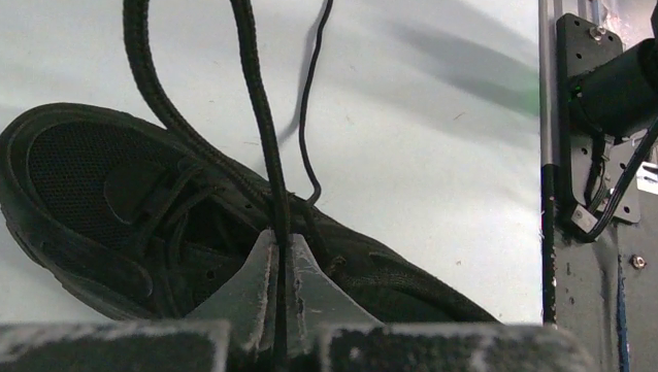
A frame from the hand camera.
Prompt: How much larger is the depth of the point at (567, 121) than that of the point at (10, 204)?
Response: roughly 0.202 m

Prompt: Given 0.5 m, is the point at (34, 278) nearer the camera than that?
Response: yes

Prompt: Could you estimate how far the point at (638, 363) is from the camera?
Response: roughly 0.337 m

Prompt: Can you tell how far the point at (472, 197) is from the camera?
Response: roughly 0.342 m

